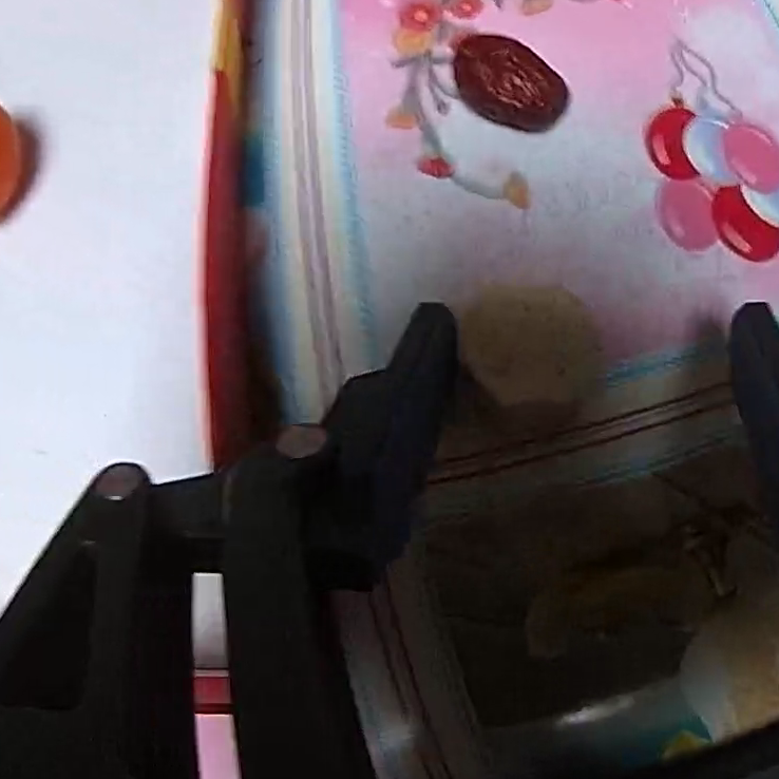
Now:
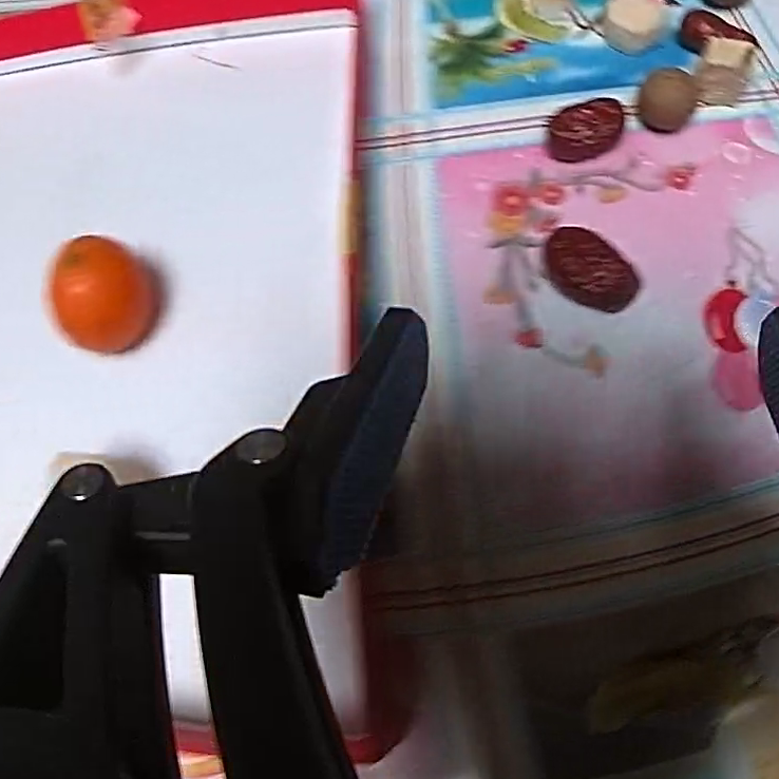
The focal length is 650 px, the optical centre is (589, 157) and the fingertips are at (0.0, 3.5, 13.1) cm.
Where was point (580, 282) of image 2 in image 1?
[496, 94]
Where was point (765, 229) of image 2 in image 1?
[715, 45]
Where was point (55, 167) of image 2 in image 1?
out of view
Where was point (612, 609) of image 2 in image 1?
[546, 500]
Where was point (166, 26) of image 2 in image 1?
out of view
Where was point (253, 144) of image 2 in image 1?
out of view
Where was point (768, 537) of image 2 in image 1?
[735, 405]
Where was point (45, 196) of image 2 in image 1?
out of view
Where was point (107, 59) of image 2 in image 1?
out of view
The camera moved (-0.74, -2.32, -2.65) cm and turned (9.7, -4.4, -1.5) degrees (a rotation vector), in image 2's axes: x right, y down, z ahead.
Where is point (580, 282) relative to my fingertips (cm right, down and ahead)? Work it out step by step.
Same point in image 1: (496, 94)
Lens distortion: small
Corrected for the turn = (496, 94) rotated by (-9.7, 4.4, 1.5) degrees = (547, 203)
Shift in y = 203 − 282 = -79 px
Pixels from centre = 203 − 157 = 46 px
Depth = (focal length × move down − pixels from centre × move ahead) / shift = (650 × (-2.32) − 46 × (-2.65)) / (-79) = (-1508 − (-121.9)) / (-79) = -1386.1 / (-79) = 17.5 cm
Right of the camera = (x − centre x) × depth / focal length = (580 − 589) × 17.5 / 650 = -0.2 cm
Down from the camera = (y − centre y) × depth / focal length = (282 − 157) × 17.5 / 650 = 3.4 cm
Offset = (right, down, depth) − fingertips = (-0.2, 3.4, 17.5) − (0.0, 3.5, 13.1) = (-0.2, -0.1, 4.4) cm
Would closing now pinch that exact spot? no
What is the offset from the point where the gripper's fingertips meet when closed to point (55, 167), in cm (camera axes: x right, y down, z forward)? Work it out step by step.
Same point in image 1: out of view, so can't triangulate
Depth ≈ 18.3 cm
Right of the camera ≈ -20.1 cm
Down from the camera ≈ 0.4 cm
Offset = (right, down, depth) − fingertips = (-20.1, 0.4, 18.3) − (0.0, 3.5, 13.1) = (-20.1, -3.1, 5.2) cm
Would closing now pinch that exact spot? no
